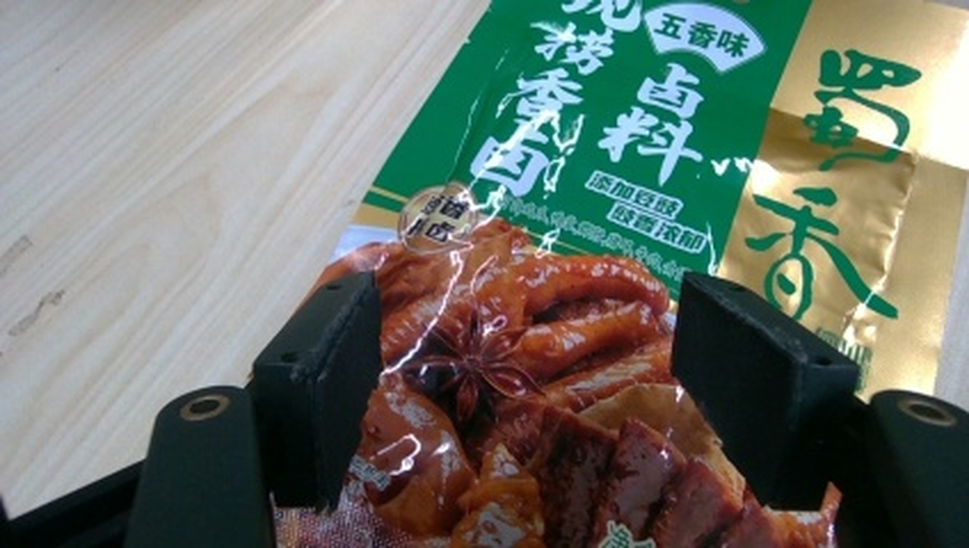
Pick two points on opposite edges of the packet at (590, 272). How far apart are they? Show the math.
Real size ≈ 17.9 cm
Edge pixels: (327, 272), (951, 272)
Apparent size = 951 − 327 = 624 px
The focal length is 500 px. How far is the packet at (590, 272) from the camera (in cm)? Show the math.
Distance from the camera = focal length × real size ÷ apparent size = 500 × 17.9 ÷ 624 = 14.3 cm
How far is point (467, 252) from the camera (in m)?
0.143
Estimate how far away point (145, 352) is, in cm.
15.0
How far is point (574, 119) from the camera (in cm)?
15.8
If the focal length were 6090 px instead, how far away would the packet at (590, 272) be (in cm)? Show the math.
Distance from the camera = focal length × real size ÷ apparent size = 6090 × 17.9 ÷ 624 = 174.7 cm
